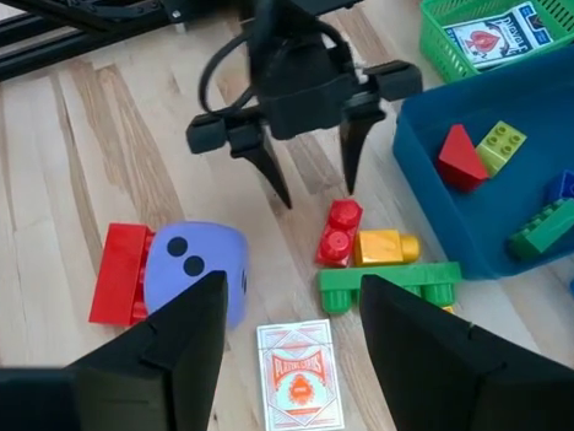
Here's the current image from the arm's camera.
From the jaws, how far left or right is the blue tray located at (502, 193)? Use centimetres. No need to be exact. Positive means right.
25

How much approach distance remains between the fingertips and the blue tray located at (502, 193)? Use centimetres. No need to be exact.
30

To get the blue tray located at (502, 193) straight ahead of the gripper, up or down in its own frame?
down

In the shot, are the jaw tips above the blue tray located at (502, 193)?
no

